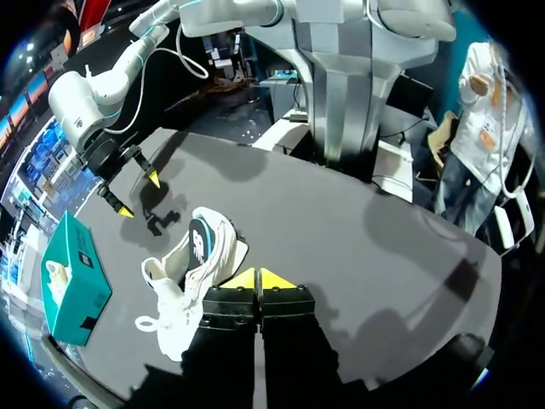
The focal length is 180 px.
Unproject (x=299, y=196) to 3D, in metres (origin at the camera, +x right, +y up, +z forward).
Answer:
(0.078, 0.015, 0.411)

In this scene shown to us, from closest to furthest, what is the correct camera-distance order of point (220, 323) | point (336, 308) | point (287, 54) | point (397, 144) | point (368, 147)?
point (220, 323)
point (336, 308)
point (287, 54)
point (368, 147)
point (397, 144)

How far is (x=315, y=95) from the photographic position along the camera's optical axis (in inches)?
24.59

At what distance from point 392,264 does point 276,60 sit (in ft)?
4.220

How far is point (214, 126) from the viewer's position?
2180mm

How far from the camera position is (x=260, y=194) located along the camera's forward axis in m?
0.431

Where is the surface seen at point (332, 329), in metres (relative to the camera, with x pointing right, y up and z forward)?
(0.114, -0.214, 0.235)

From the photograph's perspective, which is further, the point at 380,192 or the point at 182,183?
the point at 182,183

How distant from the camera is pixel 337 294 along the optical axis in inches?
10.70

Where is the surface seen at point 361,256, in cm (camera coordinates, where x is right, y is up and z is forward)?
(18.6, -10.3, 30.4)

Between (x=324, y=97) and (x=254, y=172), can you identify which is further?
(x=324, y=97)

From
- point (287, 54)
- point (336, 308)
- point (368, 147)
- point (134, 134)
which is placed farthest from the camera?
point (134, 134)

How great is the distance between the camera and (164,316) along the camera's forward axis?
219mm

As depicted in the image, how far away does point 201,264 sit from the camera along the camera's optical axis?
0.889 feet

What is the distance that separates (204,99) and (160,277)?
145.96 inches

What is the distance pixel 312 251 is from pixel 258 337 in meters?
0.191

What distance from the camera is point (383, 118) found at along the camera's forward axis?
30.79 inches

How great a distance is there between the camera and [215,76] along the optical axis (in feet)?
9.632

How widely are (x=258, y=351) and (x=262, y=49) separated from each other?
1459mm

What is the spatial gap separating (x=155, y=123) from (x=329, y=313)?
105.72 inches

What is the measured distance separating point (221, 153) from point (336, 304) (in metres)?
0.520

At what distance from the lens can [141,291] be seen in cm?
31.4

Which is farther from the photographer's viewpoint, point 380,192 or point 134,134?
point 134,134
